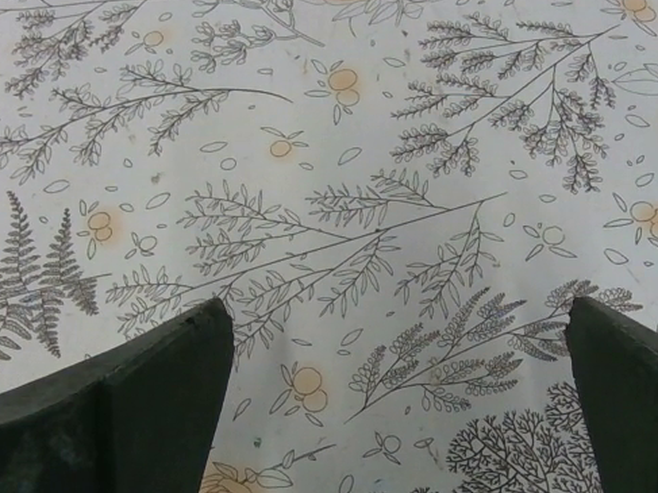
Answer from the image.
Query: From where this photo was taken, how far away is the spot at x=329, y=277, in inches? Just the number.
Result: 8.8
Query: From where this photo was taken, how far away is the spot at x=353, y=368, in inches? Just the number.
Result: 8.2
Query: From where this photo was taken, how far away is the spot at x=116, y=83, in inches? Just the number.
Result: 10.8
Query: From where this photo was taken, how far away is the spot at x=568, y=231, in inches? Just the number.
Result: 8.5
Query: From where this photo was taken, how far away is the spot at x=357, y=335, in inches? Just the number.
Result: 8.4
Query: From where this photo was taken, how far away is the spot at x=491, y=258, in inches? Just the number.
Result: 8.5
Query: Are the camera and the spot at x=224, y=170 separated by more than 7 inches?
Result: Yep.
